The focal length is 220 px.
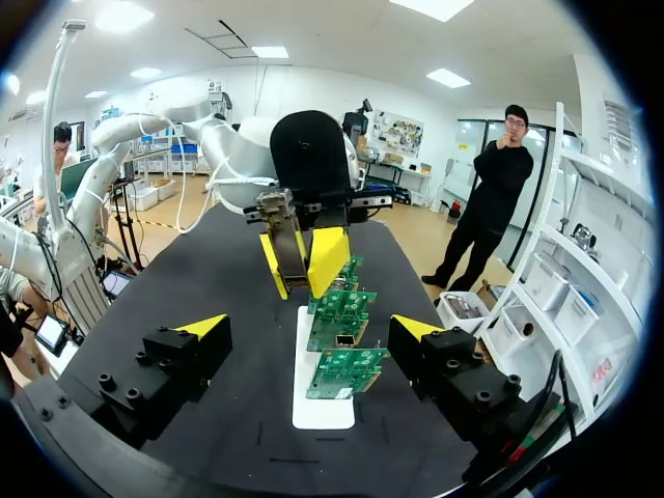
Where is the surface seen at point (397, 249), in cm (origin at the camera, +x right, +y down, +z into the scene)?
(25.0, 2.4, 66.3)

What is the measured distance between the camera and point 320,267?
0.115 meters

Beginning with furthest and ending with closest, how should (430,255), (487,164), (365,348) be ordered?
(430,255), (487,164), (365,348)

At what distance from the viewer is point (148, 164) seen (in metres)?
3.674

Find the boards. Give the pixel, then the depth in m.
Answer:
(336, 311), 0.245 m

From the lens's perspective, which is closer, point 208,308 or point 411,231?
point 208,308

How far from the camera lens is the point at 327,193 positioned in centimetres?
18.7

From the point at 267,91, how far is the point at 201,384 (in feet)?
16.080

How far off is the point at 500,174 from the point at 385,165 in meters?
3.176

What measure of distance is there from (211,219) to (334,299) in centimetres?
59.1

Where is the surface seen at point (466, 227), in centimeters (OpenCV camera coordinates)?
(108.9, -10.6, 135.3)

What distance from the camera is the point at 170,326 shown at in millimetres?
290

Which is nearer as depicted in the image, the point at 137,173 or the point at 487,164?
the point at 487,164

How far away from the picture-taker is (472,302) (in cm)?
133.5

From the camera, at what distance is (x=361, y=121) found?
7.313ft

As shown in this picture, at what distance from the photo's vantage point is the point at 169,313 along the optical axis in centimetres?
31.2

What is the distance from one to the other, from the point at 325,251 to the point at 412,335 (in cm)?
6.3

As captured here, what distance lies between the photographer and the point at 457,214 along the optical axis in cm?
381.6
